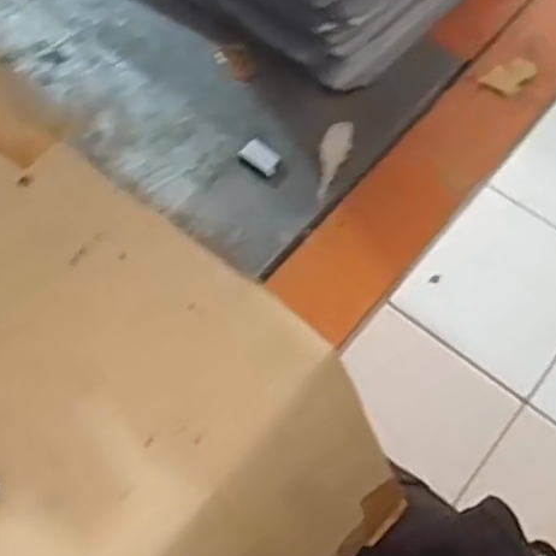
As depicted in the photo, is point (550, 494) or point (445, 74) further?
point (550, 494)

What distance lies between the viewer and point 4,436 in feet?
1.22

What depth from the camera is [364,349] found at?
1320 millimetres

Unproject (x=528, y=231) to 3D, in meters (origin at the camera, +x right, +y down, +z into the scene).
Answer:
(0.416, -0.079, 1.394)

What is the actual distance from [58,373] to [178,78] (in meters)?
0.19

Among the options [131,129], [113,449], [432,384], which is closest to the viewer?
[113,449]

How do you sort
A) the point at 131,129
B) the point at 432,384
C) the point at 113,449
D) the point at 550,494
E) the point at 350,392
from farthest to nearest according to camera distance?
the point at 432,384, the point at 550,494, the point at 131,129, the point at 350,392, the point at 113,449

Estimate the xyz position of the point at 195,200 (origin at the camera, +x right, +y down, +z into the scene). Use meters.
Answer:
(-0.044, -0.042, 0.440)

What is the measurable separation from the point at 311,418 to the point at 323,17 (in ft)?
0.69

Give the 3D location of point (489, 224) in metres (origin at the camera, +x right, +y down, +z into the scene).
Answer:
(0.348, -0.091, 1.384)

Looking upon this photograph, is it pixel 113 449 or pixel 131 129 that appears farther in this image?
pixel 131 129

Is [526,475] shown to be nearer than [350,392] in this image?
No

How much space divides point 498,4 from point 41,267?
33.4cm

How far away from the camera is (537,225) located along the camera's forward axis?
1.40 m

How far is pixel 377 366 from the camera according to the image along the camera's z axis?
51.92 inches

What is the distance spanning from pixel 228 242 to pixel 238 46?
0.14 metres

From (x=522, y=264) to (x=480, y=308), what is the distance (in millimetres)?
105

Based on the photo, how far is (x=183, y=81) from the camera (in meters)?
0.48

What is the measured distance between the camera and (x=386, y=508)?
0.50m

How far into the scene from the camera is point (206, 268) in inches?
16.25

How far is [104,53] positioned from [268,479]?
269mm

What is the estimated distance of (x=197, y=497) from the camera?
1.222 feet

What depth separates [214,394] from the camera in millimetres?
385
